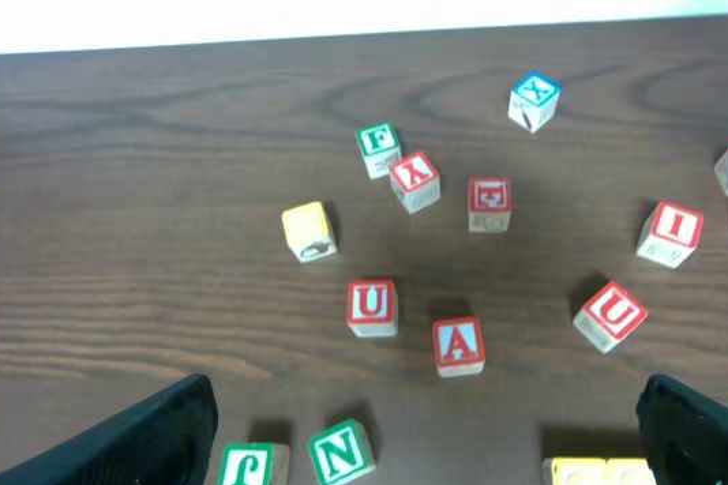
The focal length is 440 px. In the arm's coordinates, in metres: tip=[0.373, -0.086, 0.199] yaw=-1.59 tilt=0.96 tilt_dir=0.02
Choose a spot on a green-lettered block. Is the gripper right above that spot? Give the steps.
Green-lettered block: at (342, 458)
Spot straight below the gripper: (435, 457)
Error right in the image: about -0.053 m
Error up in the image: about -0.002 m
Image right, in the arm's axes = (cos(yaw), sin(yaw)) = (cos(-1.59), sin(-1.59)) = (-0.019, -1.000)
Image up, in the arm's axes = (-sin(yaw), cos(yaw)) = (1.000, -0.019)
Move = error right * image right + error up * image up = -0.053 * (-0.019, -1.000) + (-0.002) * (1.000, -0.019) = (-0.001, 0.053) m
Goal = tip + move = (0.373, -0.086) + (-0.001, 0.053) = (0.372, -0.033) m
Distance to move = sqrt((-0.001)^2 + 0.053^2) = 0.053 m
Lined up (within 0.02 m)? 0.053 >= 0.02, so no
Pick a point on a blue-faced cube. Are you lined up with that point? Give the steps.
Blue-faced cube: at (533, 94)
Spot straight below the gripper: (435, 457)
Error right in the image: about 0.083 m
Error up in the image: about 0.273 m
Image right, in the arm's axes = (cos(yaw), sin(yaw)) = (cos(-1.59), sin(-1.59)) = (-0.019, -1.000)
Image up, in the arm's axes = (-sin(yaw), cos(yaw)) = (1.000, -0.019)
Move = error right * image right + error up * image up = 0.083 * (-0.019, -1.000) + 0.273 * (1.000, -0.019) = (0.271, -0.088) m
Goal = tip + move = (0.373, -0.086) + (0.271, -0.088) = (0.644, -0.174) m
Distance to move = sqrt(0.271^2 + (-0.088)^2) = 0.285 m
Lined up (within 0.02 m)? 0.285 >= 0.02, so no
